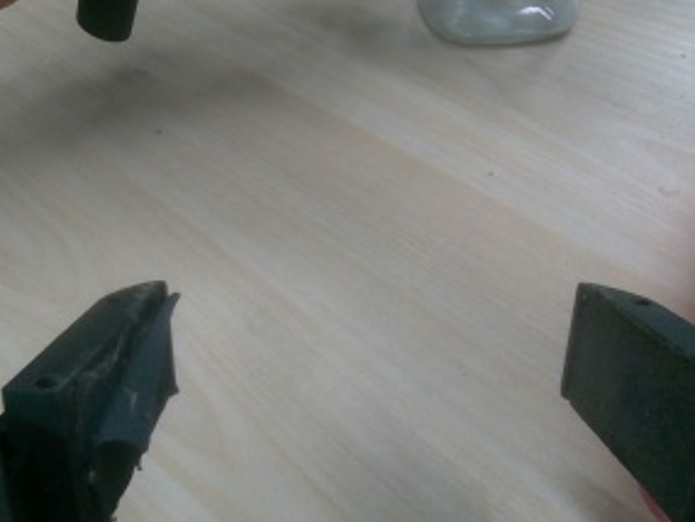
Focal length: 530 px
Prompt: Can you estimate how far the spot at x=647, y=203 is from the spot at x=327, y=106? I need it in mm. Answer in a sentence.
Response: The distance separating the spot at x=327, y=106 and the spot at x=647, y=203 is roughly 130 millimetres.

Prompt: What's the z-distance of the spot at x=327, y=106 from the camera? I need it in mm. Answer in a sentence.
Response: The distance from the camera to the spot at x=327, y=106 comes out to 232 millimetres.

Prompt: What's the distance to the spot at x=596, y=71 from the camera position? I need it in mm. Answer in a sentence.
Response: Looking through the camera, the spot at x=596, y=71 is about 247 millimetres away.

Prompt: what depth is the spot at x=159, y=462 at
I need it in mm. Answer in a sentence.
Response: From where the picture was taken, the spot at x=159, y=462 is about 138 millimetres away.

